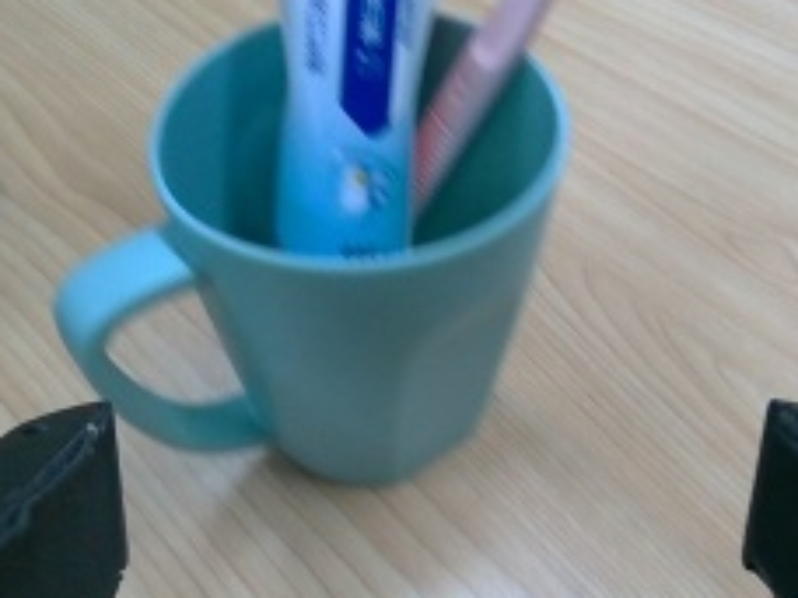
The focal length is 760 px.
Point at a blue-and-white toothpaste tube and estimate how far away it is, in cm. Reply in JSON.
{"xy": [358, 19], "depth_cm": 14.9}
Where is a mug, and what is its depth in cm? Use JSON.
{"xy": [362, 337], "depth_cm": 15.7}
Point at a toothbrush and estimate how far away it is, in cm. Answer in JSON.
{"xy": [491, 54], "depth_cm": 16.7}
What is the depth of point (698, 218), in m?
0.280
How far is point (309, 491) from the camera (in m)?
0.223
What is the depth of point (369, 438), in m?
0.197
